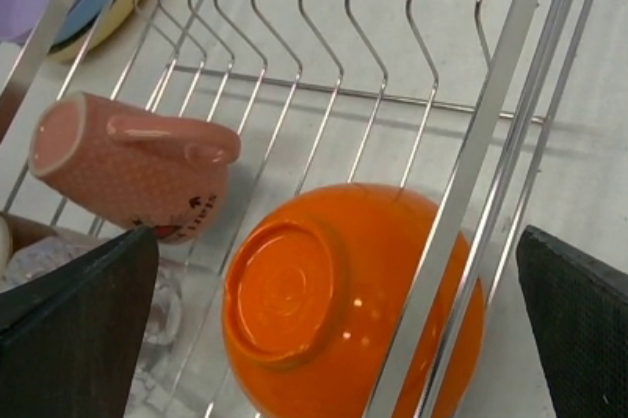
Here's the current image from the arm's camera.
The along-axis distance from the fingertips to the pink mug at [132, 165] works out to 107 millimeters.
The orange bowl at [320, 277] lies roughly 75 millimeters from the fingertips.
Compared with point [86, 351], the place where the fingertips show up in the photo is higher.
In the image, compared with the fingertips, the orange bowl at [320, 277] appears lower.
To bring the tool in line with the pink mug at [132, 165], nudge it left.
